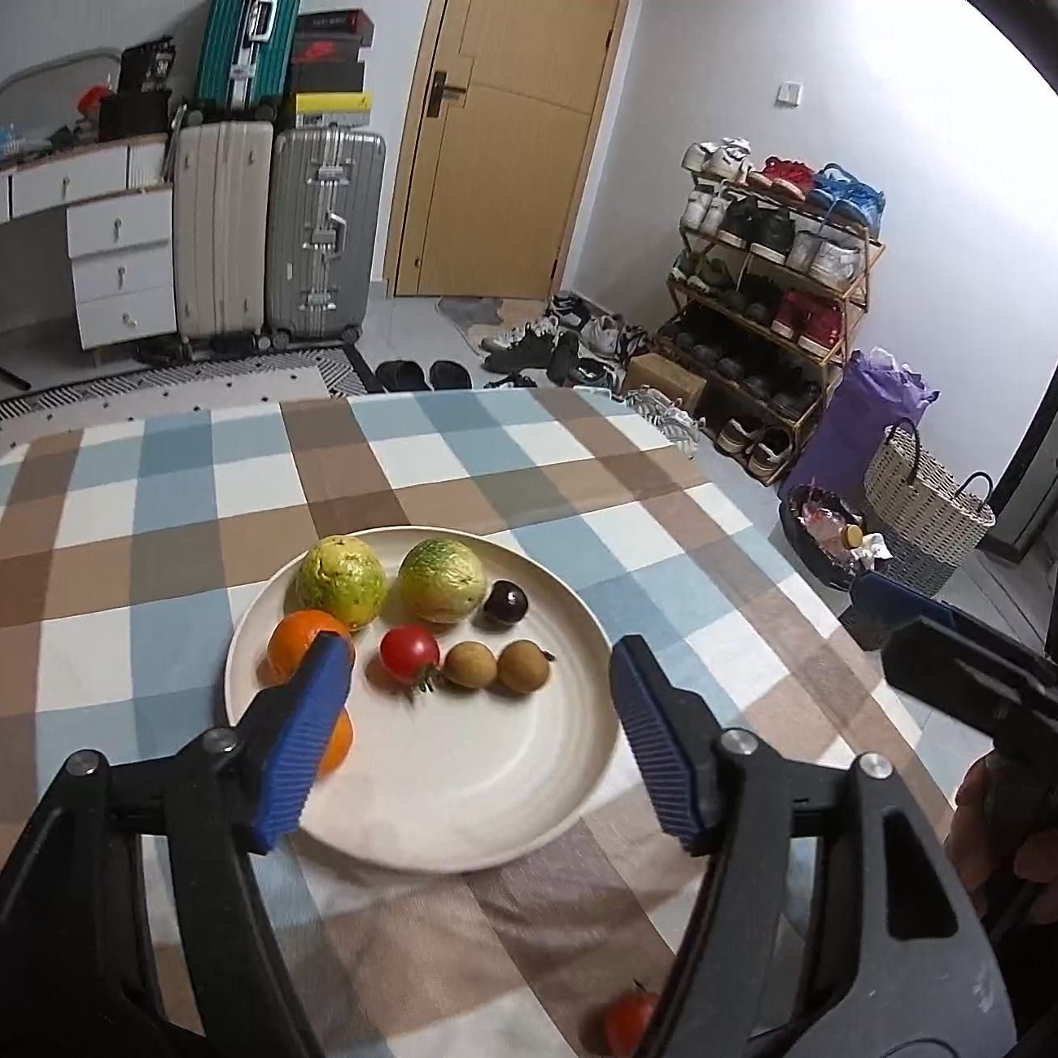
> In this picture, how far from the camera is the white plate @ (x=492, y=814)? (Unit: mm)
218 mm
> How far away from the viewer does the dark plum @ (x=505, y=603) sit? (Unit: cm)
29.9 cm
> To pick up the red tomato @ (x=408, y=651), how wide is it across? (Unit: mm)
33 mm
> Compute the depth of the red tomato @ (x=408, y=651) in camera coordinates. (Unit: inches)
10.1 in
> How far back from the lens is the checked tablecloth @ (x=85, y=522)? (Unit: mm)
302 mm
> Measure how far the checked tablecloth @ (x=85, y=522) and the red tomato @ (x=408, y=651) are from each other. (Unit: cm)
28.3 cm
